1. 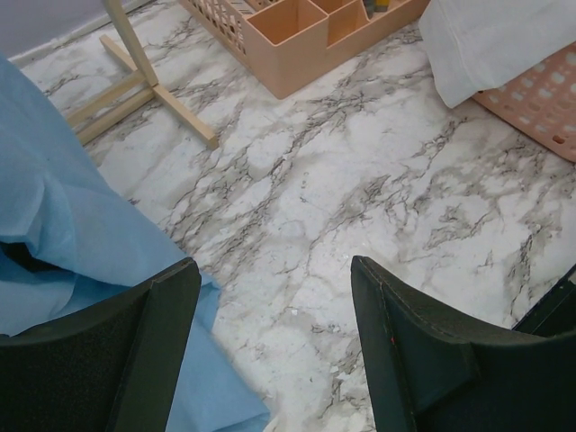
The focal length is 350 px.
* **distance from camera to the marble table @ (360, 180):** 429 millimeters
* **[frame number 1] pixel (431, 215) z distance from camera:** 406 millimeters
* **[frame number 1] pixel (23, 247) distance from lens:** 241 millimeters
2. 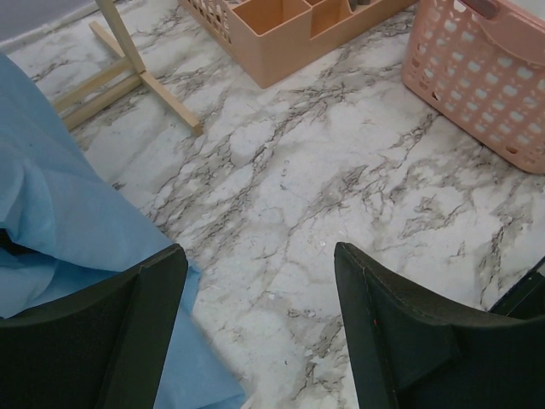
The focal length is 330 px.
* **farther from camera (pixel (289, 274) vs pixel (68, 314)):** Pixel (289, 274)
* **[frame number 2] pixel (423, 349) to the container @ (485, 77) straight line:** 388 millimeters
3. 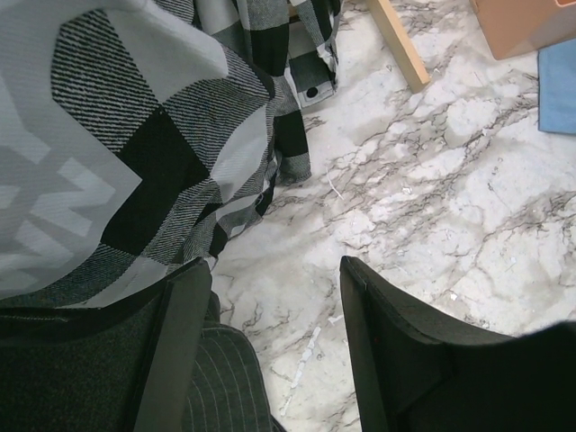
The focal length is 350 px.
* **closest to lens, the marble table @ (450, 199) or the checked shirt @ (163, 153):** The checked shirt
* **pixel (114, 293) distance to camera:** 120 millimeters
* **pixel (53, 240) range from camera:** 80 millimeters
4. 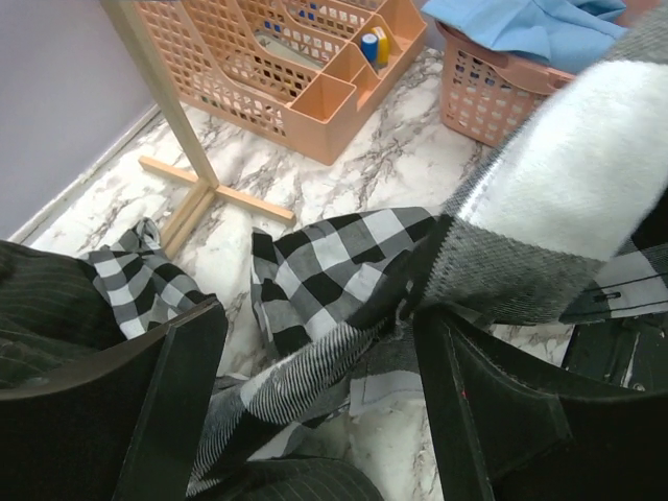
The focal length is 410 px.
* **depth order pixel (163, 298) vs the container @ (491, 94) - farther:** The container @ (491, 94)
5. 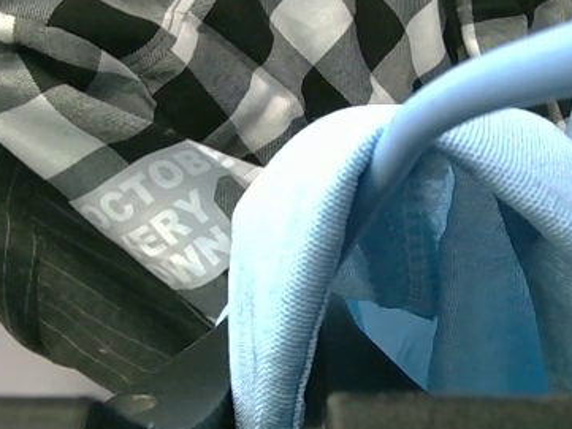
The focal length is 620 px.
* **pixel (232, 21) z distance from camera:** 327 millimeters
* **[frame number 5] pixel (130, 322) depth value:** 326 millimeters
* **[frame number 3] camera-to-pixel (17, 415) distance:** 49 millimeters
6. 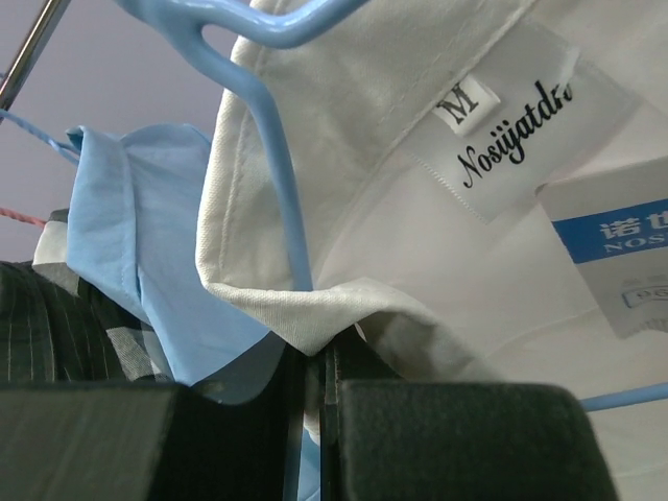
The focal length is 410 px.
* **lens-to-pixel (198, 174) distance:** 343 millimeters
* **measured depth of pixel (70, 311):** 286 millimeters
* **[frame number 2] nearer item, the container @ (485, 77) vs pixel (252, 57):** The container @ (485, 77)
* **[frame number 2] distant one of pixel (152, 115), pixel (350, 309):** Pixel (152, 115)
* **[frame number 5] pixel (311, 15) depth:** 358 millimeters
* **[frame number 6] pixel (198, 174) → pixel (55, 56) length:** 284 millimeters
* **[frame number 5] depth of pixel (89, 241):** 313 millimeters
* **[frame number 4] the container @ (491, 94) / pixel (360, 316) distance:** 505 millimeters
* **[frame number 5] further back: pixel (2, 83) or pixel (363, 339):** Pixel (2, 83)
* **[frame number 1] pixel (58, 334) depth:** 69 millimeters
